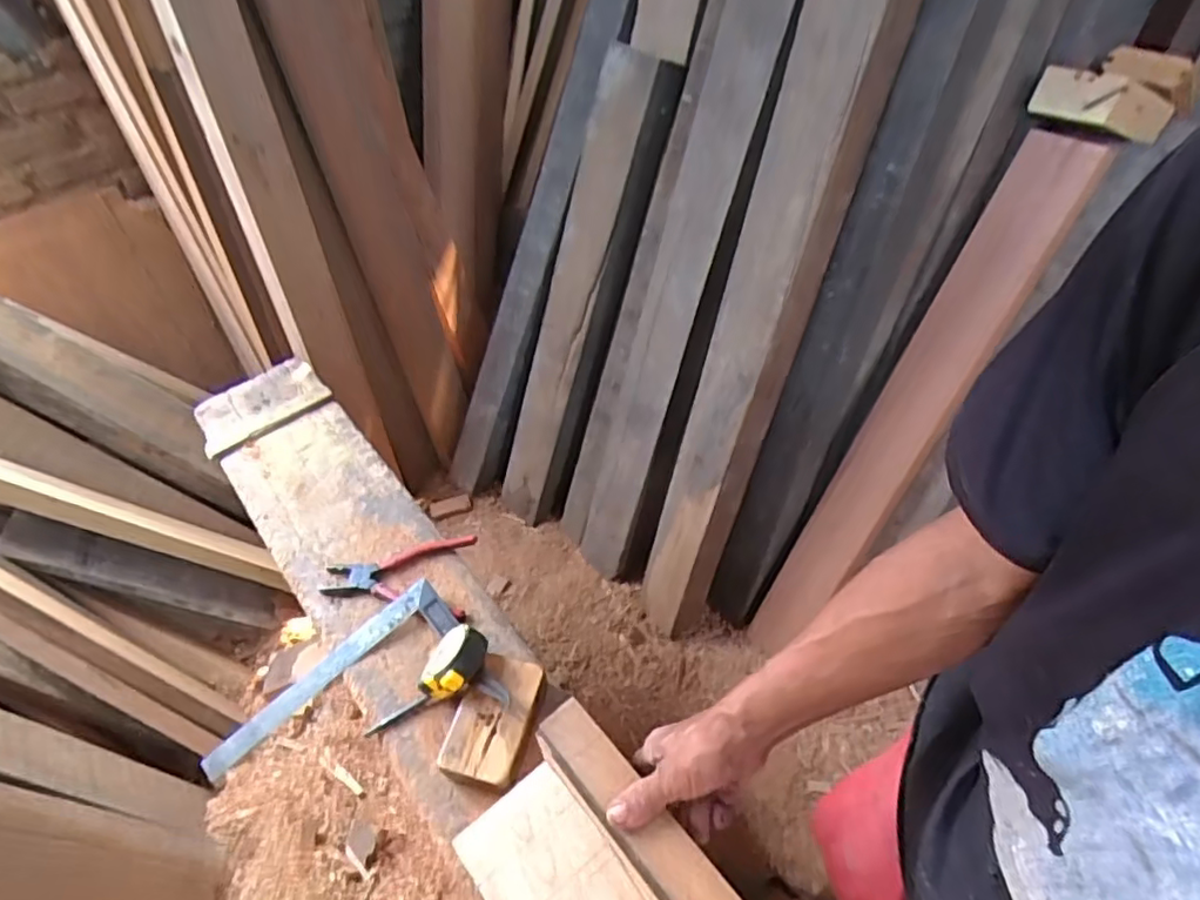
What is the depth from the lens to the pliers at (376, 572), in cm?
84.6
